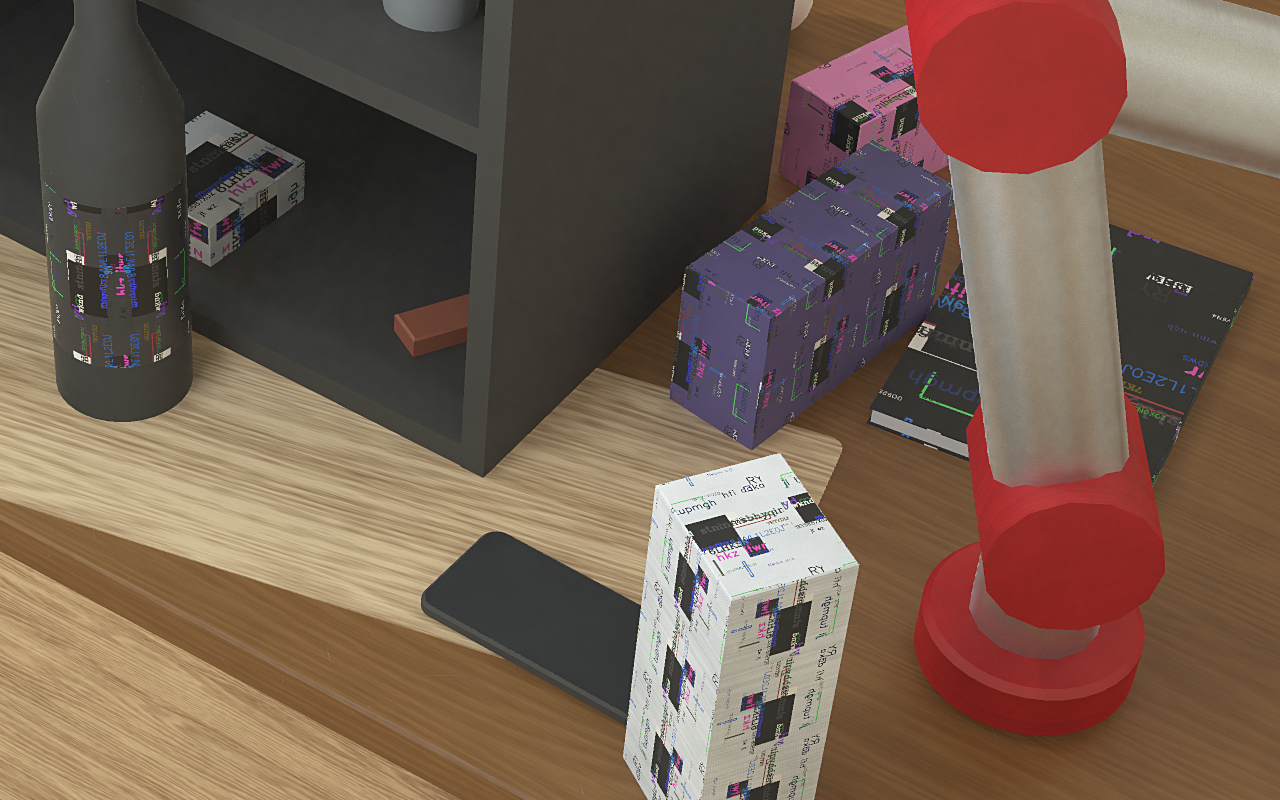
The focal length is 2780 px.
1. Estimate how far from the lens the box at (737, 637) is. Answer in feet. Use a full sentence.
In camera coordinates, the box at (737, 637) has a depth of 4.0 ft.
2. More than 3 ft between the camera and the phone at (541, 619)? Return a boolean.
true
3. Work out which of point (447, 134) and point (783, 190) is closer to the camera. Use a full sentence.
Of point (447, 134) and point (783, 190), the lower depth value goes to point (447, 134).
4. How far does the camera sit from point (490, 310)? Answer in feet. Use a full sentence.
The estimated depth of point (490, 310) from the camera is 4.8 ft.
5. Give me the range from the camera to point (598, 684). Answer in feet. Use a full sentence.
The camera is separated from point (598, 684) by 4.6 ft.
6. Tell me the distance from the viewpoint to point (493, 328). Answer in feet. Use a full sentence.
The camera sees point (493, 328) at a depth of 4.8 ft.
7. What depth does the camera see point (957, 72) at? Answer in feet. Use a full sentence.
Point (957, 72) lies at roughly 3.8 ft from the camera.
